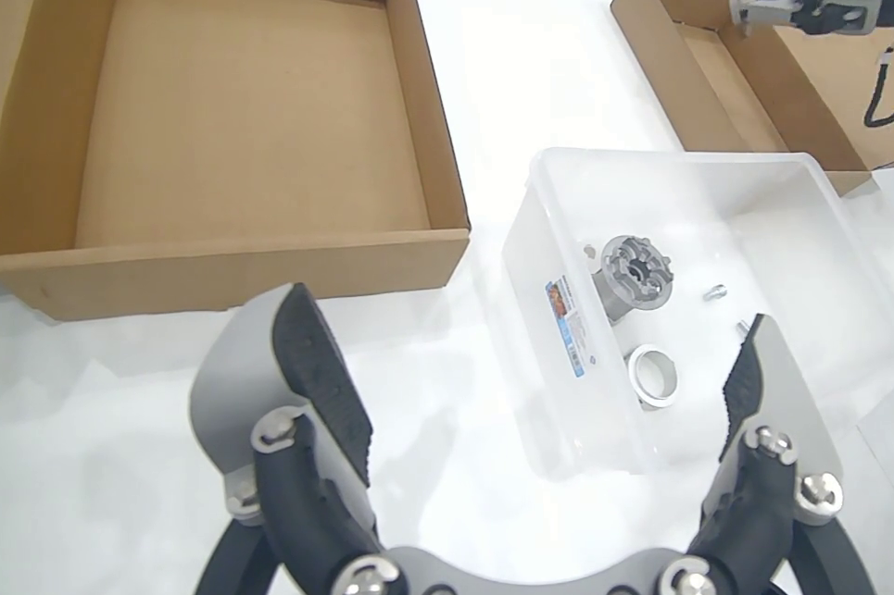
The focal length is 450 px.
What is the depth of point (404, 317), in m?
0.295
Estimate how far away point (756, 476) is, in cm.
7.6
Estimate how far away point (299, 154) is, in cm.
31.1
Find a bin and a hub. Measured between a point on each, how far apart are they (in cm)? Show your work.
Bin: pixel (761, 207), depth ≈ 41.6 cm
Hub: pixel (637, 270), depth ≈ 31.0 cm
Offset across the image ≈ 16.4 cm
Depth offset = 41.6 - 31.0 = 10.6 cm
Straight-line distance = √(offset across the image² + depth offset²) = √(16.4² + 10.6²) = 19.5 cm
